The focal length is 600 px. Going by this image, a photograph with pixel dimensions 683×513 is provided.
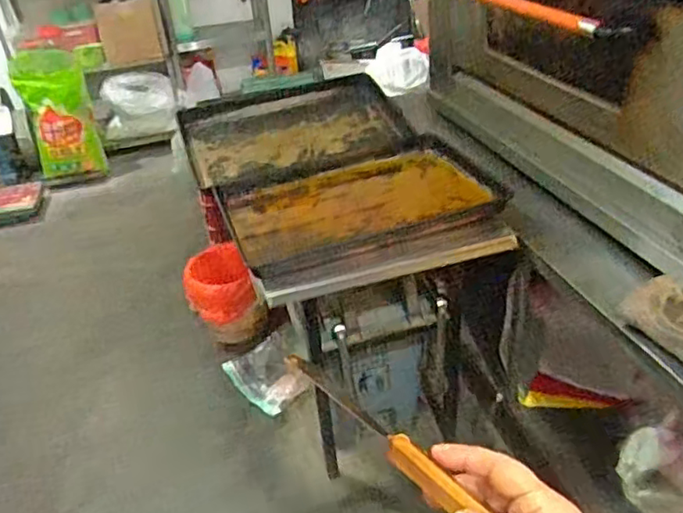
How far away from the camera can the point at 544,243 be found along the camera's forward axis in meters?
1.484

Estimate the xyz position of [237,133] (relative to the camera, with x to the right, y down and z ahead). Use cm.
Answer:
(-29.7, -35.3, 172.6)

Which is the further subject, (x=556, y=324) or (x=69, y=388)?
(x=69, y=388)

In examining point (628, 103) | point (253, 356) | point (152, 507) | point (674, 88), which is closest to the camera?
point (674, 88)

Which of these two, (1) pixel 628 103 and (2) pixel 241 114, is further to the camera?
(2) pixel 241 114

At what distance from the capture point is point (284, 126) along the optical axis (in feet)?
5.866

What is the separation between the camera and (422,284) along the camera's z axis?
4.745 feet

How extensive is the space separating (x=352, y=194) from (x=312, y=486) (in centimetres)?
79.1

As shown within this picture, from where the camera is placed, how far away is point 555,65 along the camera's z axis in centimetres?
131.9

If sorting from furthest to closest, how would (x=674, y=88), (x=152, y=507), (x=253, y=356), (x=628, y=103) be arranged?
(x=253, y=356), (x=152, y=507), (x=628, y=103), (x=674, y=88)

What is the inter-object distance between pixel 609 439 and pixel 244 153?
3.982 feet

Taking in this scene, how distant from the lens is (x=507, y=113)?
5.125ft

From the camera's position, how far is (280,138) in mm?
1720

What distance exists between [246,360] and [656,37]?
1.542 meters

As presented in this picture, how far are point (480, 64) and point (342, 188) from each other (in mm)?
519

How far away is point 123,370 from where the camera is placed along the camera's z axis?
2.268 meters

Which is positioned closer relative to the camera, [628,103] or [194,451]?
[628,103]

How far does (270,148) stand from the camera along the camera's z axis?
1.675m

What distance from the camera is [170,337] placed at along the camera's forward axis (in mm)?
2404

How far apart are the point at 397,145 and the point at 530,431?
0.866m

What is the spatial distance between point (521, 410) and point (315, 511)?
2.031 ft

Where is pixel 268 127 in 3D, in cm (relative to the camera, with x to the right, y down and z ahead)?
(-21.4, -37.7, 176.1)

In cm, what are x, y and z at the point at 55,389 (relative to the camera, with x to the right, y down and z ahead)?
(-106.8, 49.8, 224.8)
